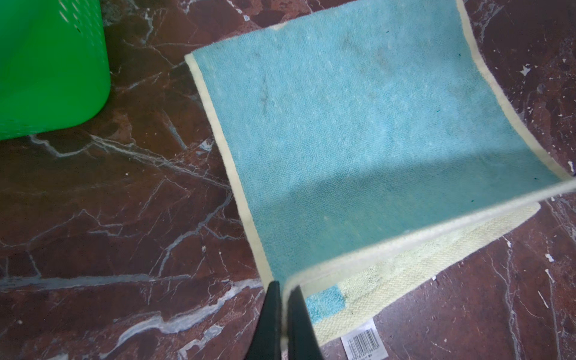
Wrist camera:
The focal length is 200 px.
**Distance of the point at [272, 46] from the lens? Give it in centimetres.**
around 17.8 centimetres

**What's the range from the camera to the point at [380, 118]? Give it in centimetres.**
around 17.6 centimetres

**Quick check: how far is the point at [205, 217] from the point at [133, 175]? Give it in centimetres.**
around 6.6 centimetres

**What's the camera depth reading for the point at [66, 322]? Give it in centimetres.**
around 14.7 centimetres

**Give me the direct distance from the point at [273, 279] to the point at [257, 165]. Give it in centimetres.**
around 8.4 centimetres

**the depth at the point at [205, 217]? Give it in centimetres.**
around 16.5 centimetres

**Taking depth into account, what's the distance between the point at [66, 322] and the point at [272, 46]? Give it in centimetres.**
around 25.5 centimetres

